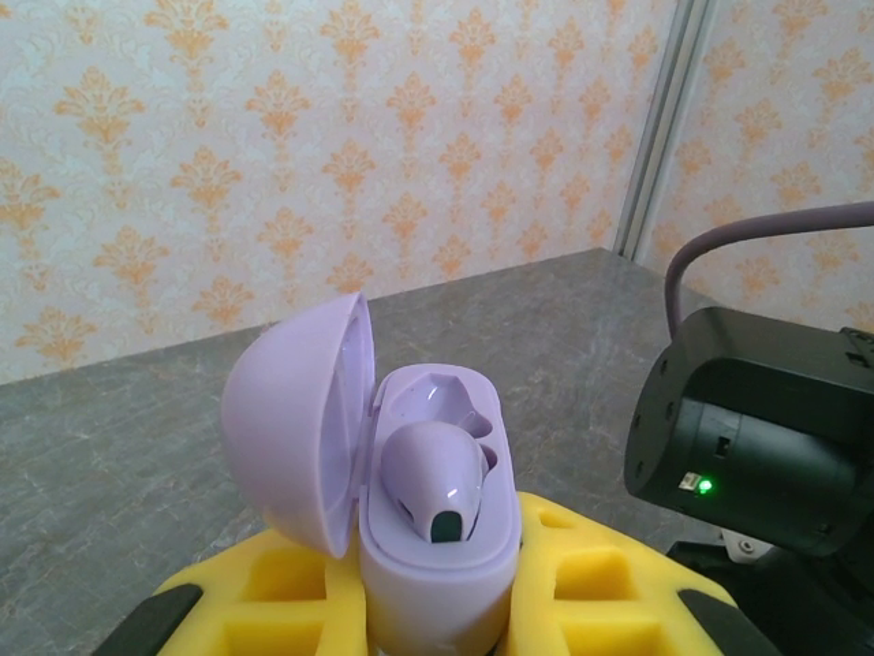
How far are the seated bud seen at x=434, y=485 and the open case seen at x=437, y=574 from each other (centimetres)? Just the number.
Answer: 0.9
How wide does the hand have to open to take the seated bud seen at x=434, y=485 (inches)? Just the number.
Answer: 0.5
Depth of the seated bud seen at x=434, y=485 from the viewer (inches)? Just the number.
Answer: 2.4
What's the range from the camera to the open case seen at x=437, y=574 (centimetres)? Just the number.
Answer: 5.8
